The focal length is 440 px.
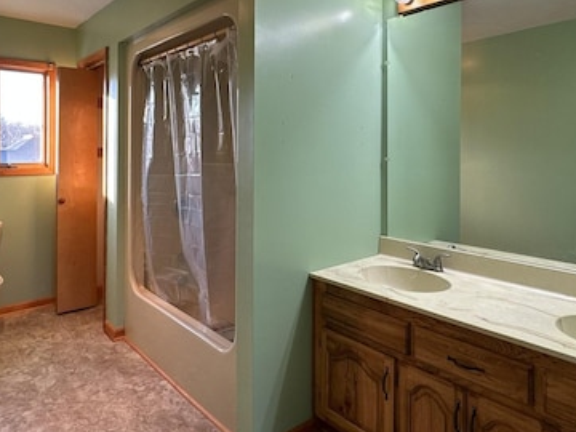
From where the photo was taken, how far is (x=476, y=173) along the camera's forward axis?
215cm

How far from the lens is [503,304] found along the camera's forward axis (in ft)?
5.62

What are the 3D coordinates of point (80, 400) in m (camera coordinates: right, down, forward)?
(-1.13, 0.99, 2.54)

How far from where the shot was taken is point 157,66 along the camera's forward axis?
2.83 metres

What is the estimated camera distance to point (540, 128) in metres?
1.90

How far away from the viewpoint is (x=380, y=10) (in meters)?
2.34

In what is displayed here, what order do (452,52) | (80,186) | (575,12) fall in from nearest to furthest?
(575,12) < (452,52) < (80,186)

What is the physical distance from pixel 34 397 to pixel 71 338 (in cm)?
78

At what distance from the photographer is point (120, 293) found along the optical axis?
10.8 ft

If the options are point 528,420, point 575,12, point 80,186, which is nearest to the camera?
point 528,420

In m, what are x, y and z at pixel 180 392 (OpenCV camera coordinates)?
(-0.61, 0.98, 2.60)

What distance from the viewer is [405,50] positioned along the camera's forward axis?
7.66ft

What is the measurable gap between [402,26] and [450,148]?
28.0 inches

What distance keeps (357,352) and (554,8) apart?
1706mm

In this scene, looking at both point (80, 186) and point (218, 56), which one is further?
point (80, 186)

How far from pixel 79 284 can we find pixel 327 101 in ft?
9.31

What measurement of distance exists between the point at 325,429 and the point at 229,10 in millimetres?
2075

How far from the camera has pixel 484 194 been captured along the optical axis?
212cm

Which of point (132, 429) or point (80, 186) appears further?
point (80, 186)

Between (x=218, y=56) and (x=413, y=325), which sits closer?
(x=413, y=325)

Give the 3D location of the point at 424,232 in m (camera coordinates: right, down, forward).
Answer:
(0.74, 0.08, 2.38)

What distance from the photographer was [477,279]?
80.9 inches

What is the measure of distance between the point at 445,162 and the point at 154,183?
6.02 ft
